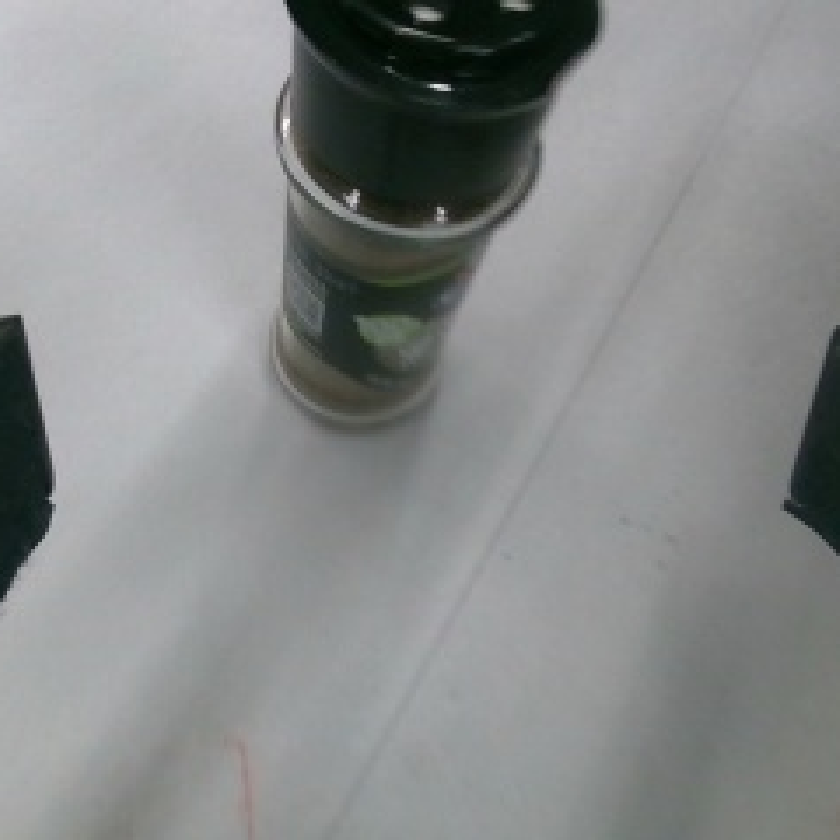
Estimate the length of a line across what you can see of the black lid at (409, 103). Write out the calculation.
Physical span ≈ 3.5 cm
Opposite edges: (292, 103), (547, 103)
Span in pixels = 547 − 292 = 255 px
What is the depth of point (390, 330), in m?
0.143
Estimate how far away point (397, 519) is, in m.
0.173
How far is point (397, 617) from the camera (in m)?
0.164
